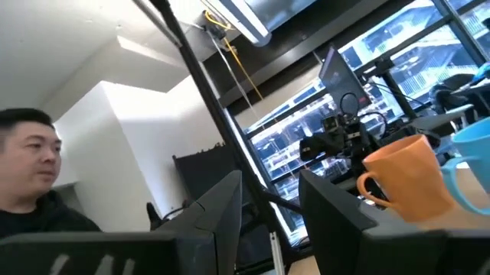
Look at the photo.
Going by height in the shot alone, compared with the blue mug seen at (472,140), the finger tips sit lower.
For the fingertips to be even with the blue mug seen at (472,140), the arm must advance 12 centimetres.
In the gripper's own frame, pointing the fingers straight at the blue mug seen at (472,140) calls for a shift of 20 centimetres to the right and 3 centimetres down.
